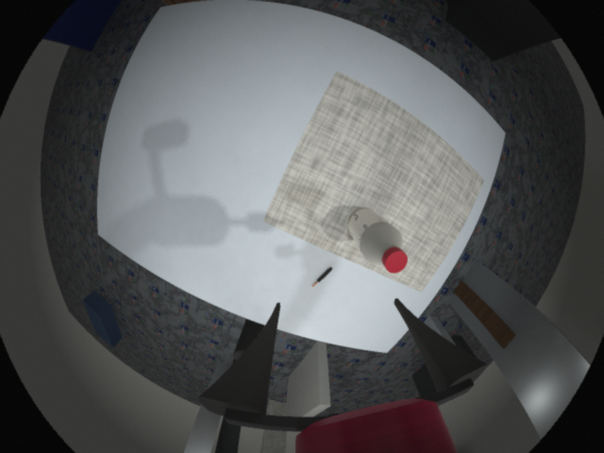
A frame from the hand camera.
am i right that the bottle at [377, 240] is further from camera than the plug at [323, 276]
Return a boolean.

false

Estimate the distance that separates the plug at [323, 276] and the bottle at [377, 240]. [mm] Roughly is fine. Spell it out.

one hundred eighty-six millimetres

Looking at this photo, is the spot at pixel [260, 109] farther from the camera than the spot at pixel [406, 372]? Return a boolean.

false

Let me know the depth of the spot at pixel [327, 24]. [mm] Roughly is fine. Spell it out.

two hundred forty-eight millimetres

